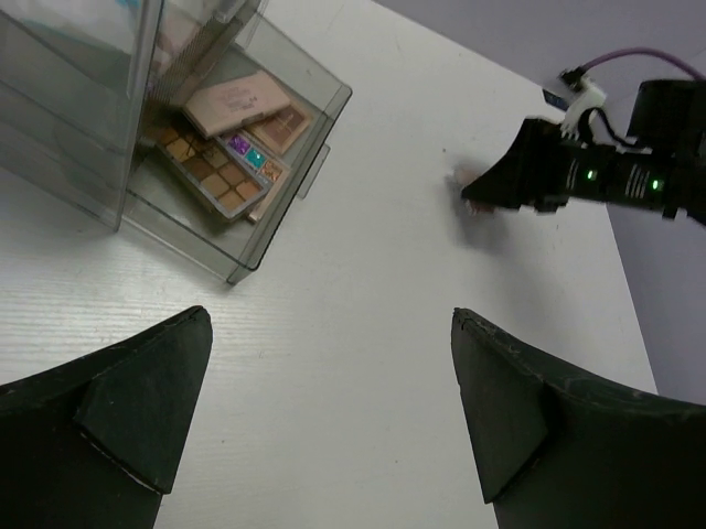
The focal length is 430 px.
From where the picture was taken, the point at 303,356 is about 0.393 metres away.
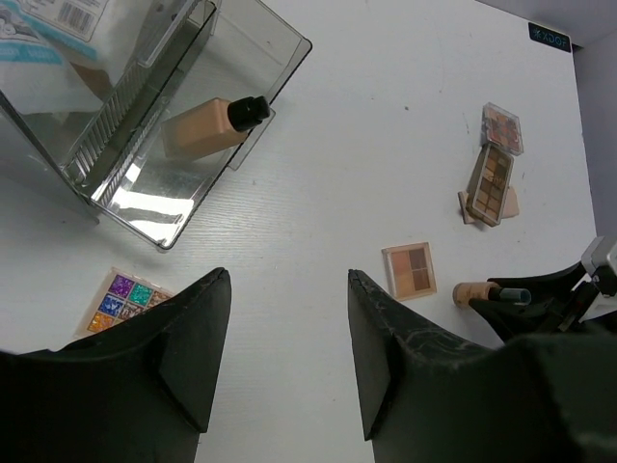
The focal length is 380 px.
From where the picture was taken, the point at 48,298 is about 0.343 metres away.
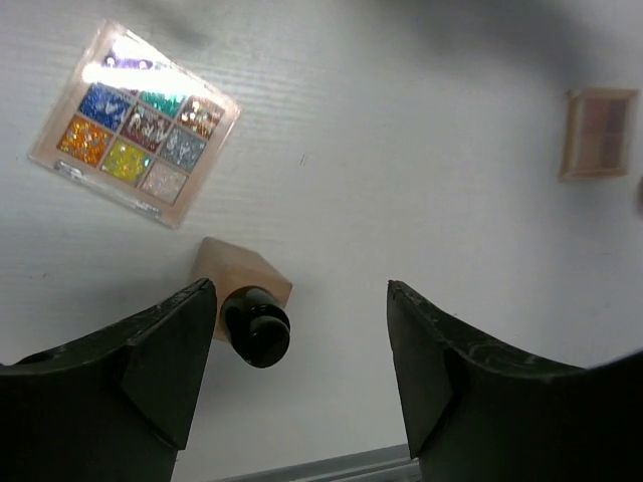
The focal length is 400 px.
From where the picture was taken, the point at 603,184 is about 0.328 metres away.
